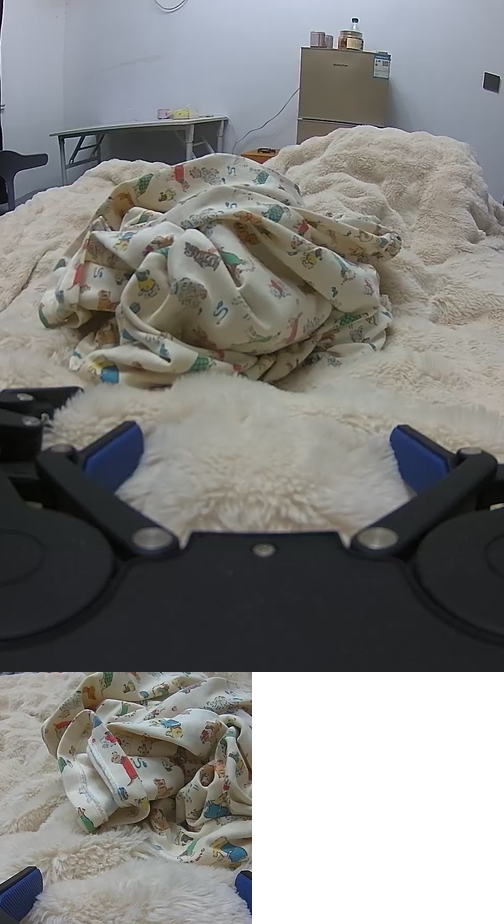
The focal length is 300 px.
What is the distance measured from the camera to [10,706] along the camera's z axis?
31.88 inches

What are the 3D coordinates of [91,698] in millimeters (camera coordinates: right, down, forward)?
(-33, -94, 271)

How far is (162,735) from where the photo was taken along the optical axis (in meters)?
0.195

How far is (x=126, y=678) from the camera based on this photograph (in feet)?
0.913

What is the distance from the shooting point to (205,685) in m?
0.221

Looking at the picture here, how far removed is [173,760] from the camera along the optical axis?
21.1cm

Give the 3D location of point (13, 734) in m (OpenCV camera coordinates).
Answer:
(-0.257, -0.144, 0.639)

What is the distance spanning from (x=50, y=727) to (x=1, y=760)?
13.56 inches

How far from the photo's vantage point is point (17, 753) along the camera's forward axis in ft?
1.921

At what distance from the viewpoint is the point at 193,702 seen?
0.219 meters

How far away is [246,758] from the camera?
0.615 feet

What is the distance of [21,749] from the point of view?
0.595 metres

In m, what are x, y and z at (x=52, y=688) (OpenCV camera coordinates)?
(-0.231, -0.337, 0.868)
